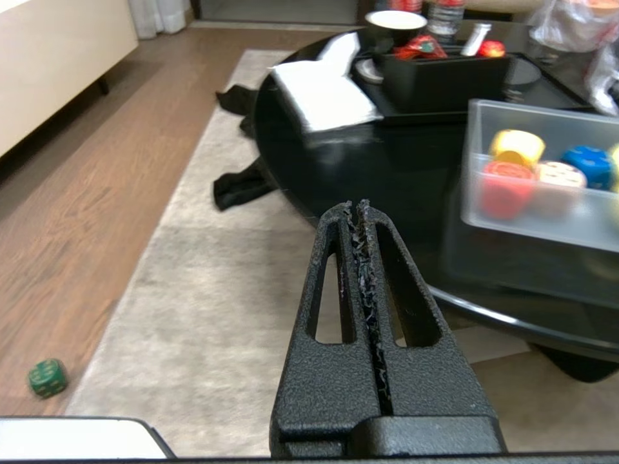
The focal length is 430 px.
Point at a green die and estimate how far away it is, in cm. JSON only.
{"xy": [48, 377], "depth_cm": 73.5}
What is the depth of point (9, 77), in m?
1.13
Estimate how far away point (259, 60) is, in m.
1.91
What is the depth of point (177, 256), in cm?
101.1
